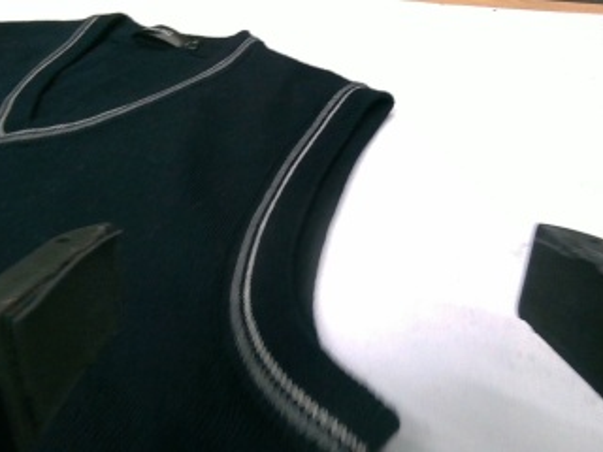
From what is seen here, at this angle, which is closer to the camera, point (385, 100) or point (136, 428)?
point (136, 428)

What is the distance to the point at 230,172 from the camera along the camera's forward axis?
20.1 centimetres

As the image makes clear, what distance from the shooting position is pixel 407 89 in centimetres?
26.4

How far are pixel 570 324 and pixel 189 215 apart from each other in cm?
14.5

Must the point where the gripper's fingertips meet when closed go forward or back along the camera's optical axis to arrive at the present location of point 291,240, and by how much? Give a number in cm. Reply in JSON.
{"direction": "forward", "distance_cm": 5.6}

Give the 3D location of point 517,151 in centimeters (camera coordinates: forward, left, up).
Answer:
(21.4, -11.1, 3.8)

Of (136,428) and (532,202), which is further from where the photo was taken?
(532,202)

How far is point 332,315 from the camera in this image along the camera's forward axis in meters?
0.15

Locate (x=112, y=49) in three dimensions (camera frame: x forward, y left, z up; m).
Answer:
(0.311, 0.147, 0.137)

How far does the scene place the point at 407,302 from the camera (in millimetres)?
152

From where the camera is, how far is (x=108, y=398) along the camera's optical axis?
0.13 metres

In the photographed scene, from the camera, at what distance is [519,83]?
26.3 centimetres

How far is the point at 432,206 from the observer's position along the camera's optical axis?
188 mm

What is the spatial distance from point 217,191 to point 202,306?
6.2 cm

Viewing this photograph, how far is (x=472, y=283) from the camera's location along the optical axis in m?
0.16

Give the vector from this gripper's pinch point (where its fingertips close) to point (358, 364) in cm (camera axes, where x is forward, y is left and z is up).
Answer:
(2.3, -1.4, -3.9)

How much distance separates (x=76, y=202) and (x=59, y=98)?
0.11 m

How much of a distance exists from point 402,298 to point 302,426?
5.9cm

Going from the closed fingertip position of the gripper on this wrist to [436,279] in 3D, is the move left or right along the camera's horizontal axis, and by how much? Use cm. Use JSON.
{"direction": "right", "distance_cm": 4.7}

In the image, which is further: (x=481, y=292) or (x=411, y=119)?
(x=411, y=119)

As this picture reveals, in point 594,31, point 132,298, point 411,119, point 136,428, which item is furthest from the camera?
point 594,31

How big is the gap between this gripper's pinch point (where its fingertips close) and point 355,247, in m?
0.06

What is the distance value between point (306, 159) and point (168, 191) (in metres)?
0.07

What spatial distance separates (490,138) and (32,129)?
10.29 inches

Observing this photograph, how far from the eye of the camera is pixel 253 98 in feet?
0.82

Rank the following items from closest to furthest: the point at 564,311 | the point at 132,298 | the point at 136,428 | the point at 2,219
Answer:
the point at 564,311 → the point at 136,428 → the point at 132,298 → the point at 2,219

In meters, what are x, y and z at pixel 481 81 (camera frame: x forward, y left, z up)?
(0.266, -0.115, 0.092)
